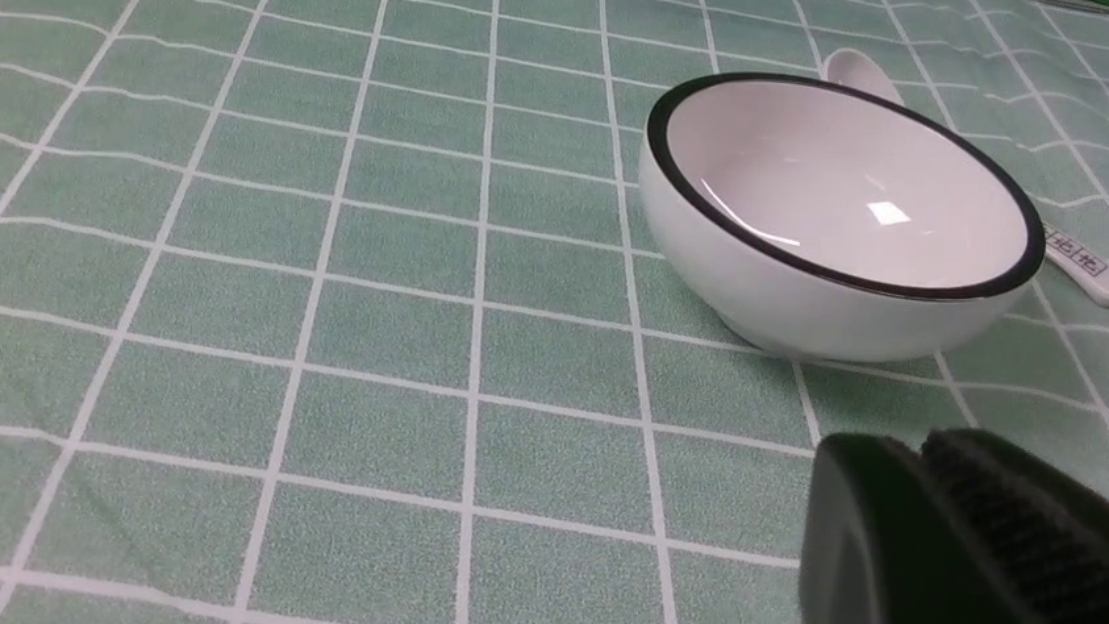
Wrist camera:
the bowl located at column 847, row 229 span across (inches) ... 4.3
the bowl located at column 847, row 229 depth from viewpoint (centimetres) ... 38.3
